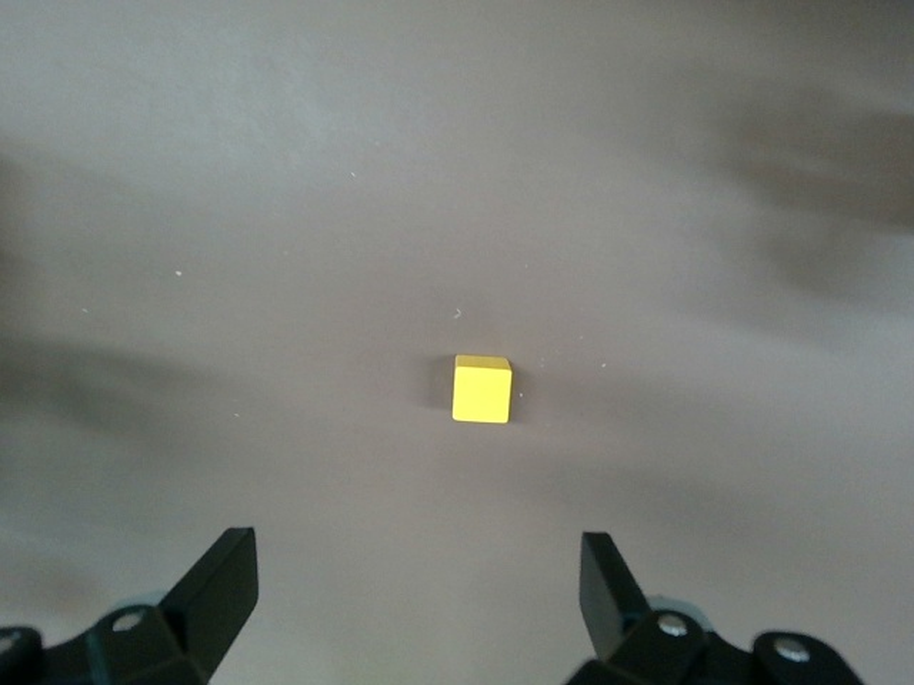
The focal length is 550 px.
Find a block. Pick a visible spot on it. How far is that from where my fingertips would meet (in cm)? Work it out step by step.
Where the fingertips would meet: pixel (424, 545), depth ≈ 16.4 cm
Block: pixel (481, 390), depth ≈ 48.5 cm
Ahead = object depth - fingertip depth = 48.5 - 16.4 = 32.1 cm
Right of the fingertips ≈ 3.0 cm
Down from the fingertips ≈ -2.0 cm
Straight-line distance = √(ahead² + right² + down²) = √(32.1² + 3.0² + (-2.0)²) = 32.3 cm
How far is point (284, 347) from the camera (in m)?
0.529
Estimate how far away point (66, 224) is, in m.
0.508
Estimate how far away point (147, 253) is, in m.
0.512
